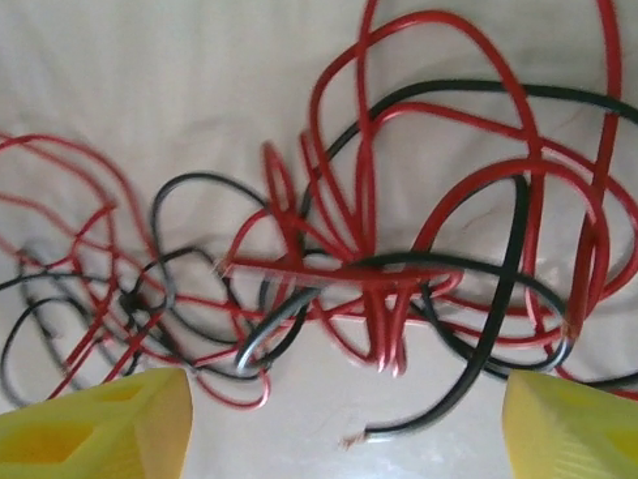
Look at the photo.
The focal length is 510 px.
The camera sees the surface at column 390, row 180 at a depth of 166mm.
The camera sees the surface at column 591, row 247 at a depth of 137mm.
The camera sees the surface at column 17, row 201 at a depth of 300mm.
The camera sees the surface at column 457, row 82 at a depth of 139mm.
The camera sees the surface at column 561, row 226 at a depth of 143mm.
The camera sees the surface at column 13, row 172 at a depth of 289mm.
